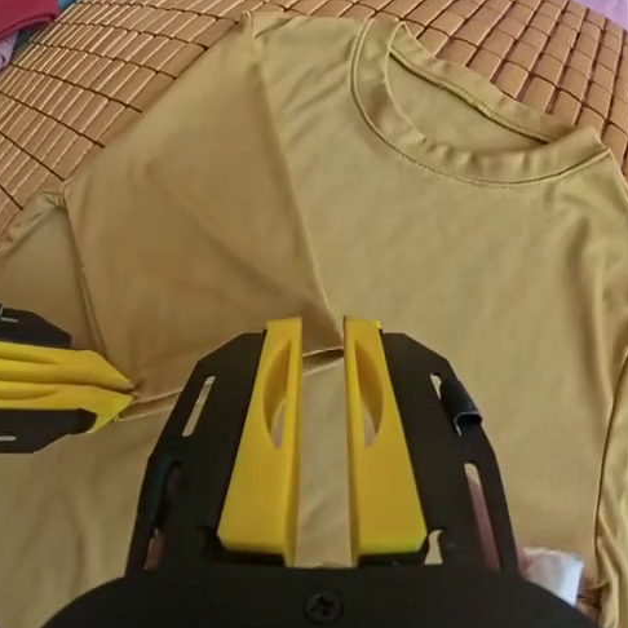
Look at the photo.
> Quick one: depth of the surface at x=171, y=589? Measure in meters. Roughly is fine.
0.04 m
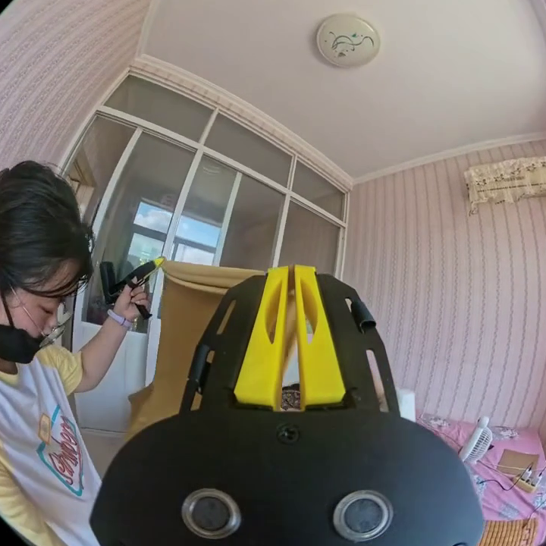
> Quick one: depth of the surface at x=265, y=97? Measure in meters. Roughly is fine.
1.55 m
